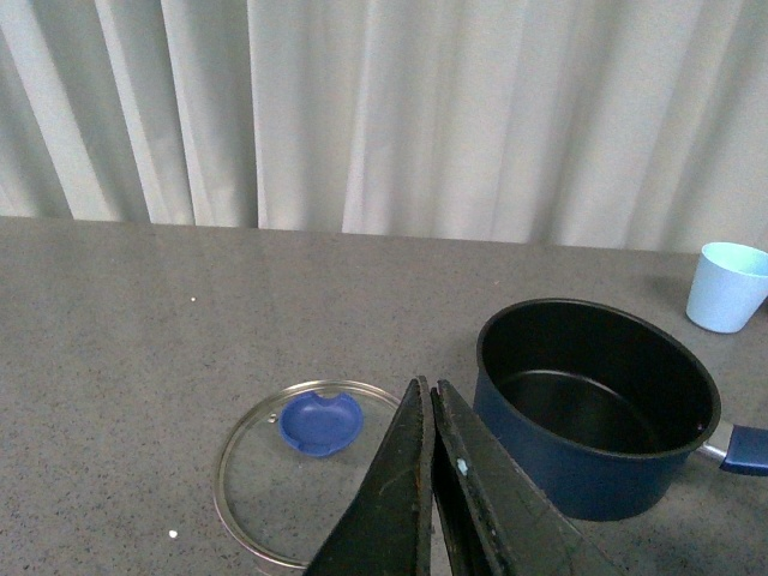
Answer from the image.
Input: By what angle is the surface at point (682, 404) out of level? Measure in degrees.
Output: 85
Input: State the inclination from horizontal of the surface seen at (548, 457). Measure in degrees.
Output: 79
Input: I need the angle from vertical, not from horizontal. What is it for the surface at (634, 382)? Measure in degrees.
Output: 2
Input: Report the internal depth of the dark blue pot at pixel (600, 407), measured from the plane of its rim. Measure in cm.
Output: 8.0
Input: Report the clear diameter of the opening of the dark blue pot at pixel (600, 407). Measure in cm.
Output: 16.1
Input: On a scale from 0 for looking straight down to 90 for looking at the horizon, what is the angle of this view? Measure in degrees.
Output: 59
